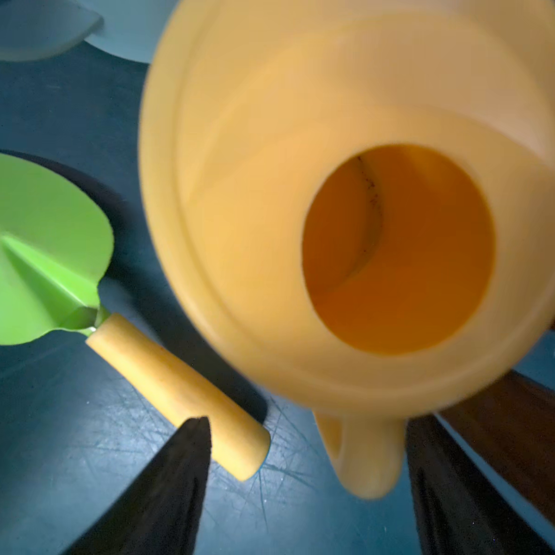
**Does the green trowel near column 17, row 239 lie closer than 10 in to the tips of the claw? Write 1 for yes and 0 for no.**
1

